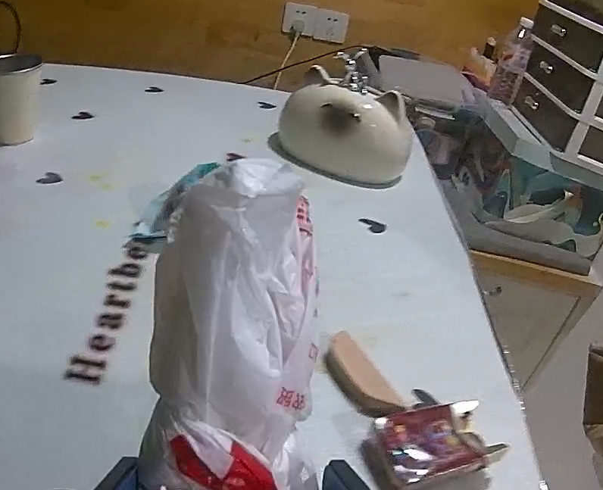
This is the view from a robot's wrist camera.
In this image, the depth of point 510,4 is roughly 1.42 metres.
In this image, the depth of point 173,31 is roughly 1.47 metres.
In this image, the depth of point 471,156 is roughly 1.26 metres.
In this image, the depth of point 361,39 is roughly 1.49 metres.
